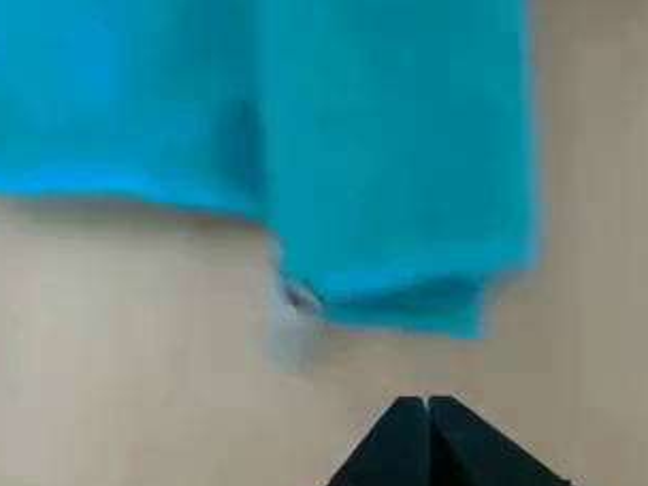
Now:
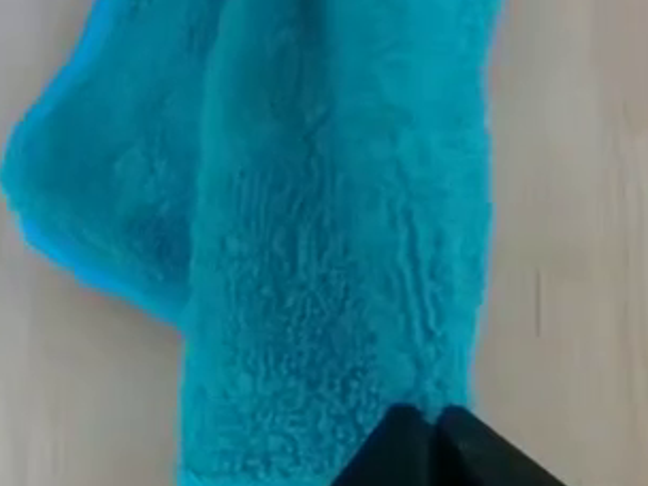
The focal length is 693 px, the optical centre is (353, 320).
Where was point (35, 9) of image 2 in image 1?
out of view
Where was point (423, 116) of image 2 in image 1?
out of view
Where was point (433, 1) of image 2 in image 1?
out of view
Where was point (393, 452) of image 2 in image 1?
on the gripper
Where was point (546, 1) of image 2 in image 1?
out of view
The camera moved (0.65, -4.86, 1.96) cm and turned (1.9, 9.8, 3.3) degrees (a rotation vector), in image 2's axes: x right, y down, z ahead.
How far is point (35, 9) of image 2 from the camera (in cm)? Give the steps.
In image 1: out of view, so can't triangulate
Depth ≈ 16.7 cm
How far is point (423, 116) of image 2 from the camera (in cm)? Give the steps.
In image 1: out of view, so can't triangulate
Depth ≈ 12.4 cm
